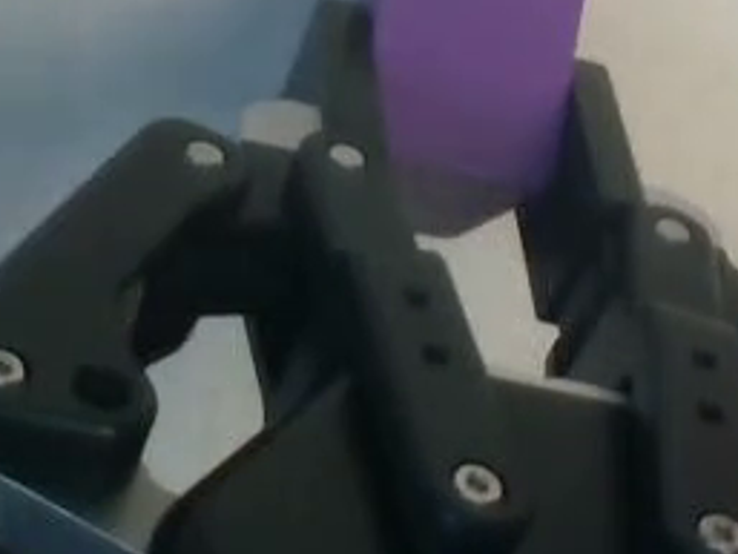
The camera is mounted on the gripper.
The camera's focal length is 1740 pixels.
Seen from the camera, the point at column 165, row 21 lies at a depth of 28.8 cm.
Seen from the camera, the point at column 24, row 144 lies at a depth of 30.0 cm.
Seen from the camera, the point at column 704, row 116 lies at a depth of 31.2 cm.
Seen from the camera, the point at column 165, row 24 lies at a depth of 28.9 cm.
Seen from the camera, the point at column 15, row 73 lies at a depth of 29.1 cm.
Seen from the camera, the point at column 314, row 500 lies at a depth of 14.2 cm.
